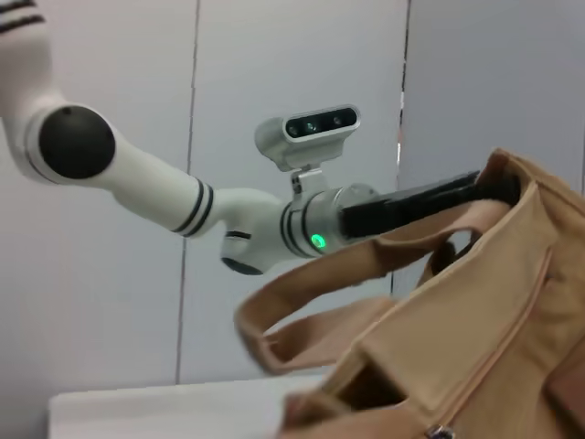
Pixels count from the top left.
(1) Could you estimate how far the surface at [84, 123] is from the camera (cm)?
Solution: ~45.4 cm.
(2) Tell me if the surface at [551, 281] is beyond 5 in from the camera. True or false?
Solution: True.
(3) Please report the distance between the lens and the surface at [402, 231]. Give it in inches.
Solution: ~11.8 in.
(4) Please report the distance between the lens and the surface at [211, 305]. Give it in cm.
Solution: ~92.5 cm.
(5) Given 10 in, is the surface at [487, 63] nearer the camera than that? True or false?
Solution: False.
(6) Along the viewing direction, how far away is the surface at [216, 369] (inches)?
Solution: ~36.5 in.
